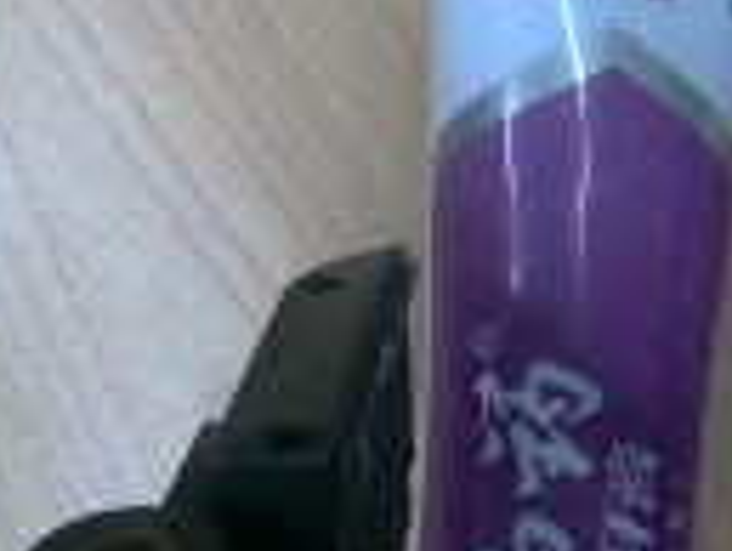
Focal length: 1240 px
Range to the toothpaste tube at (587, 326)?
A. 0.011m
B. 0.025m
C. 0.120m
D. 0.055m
C.
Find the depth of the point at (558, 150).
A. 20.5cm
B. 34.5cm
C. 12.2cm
C.
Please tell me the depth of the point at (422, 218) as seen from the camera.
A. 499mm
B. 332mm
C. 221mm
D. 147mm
D.
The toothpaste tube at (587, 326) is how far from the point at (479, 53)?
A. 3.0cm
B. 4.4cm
A.
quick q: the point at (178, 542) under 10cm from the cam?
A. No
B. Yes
B.
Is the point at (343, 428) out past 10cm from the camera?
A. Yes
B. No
B.
